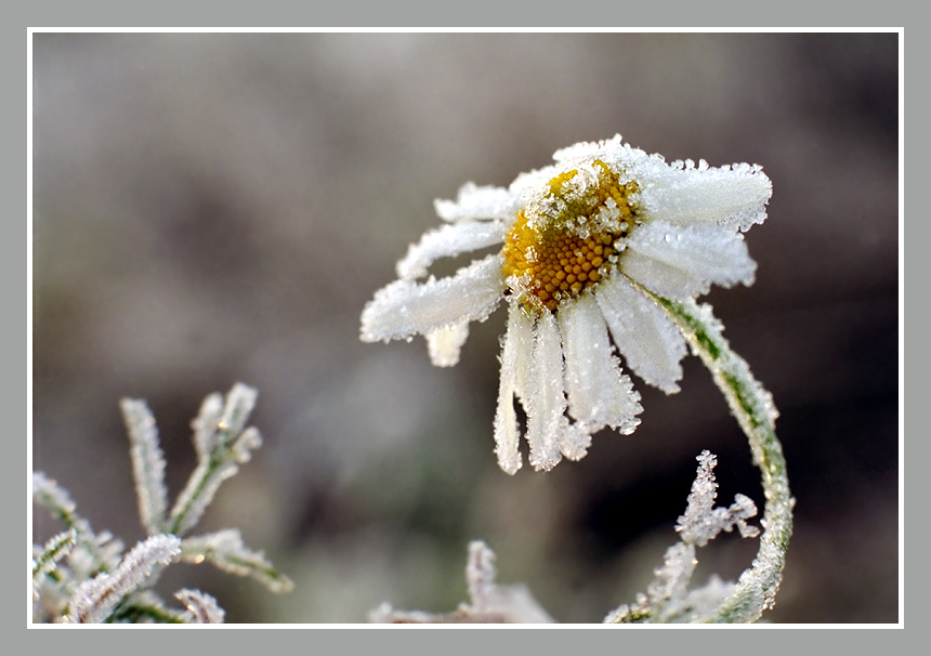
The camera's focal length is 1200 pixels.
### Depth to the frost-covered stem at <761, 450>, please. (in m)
It's 0.084 m away.

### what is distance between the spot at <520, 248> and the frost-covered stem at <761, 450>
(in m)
I'd say 0.022 m.

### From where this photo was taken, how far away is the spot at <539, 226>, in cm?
That's 8.4 cm.

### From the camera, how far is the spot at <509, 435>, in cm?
8.8 cm or so.

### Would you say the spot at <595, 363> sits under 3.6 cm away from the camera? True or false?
False

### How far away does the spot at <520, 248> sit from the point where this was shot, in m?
It's 0.087 m away.

